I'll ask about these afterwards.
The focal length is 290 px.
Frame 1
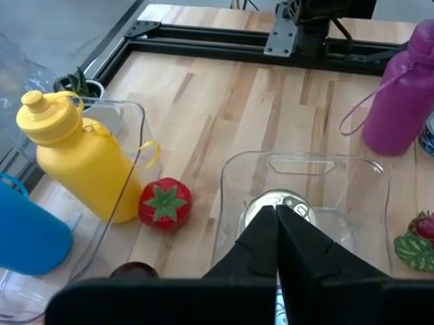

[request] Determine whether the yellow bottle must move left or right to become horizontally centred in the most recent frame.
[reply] right
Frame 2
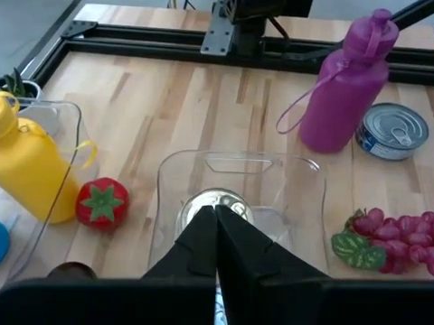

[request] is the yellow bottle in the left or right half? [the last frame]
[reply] left
